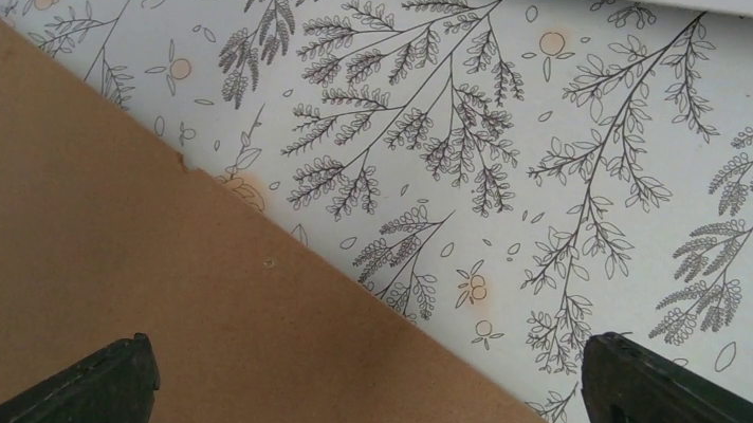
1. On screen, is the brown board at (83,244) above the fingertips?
Yes.
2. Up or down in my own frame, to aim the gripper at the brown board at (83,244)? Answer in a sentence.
It's down.
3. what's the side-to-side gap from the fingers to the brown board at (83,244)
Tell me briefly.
Maybe 11.7 cm to the left.
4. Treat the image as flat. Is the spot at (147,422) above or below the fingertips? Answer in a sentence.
The spot at (147,422) appears below the fingertips in the image.
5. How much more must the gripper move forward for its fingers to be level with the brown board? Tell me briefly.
8.9 cm more.
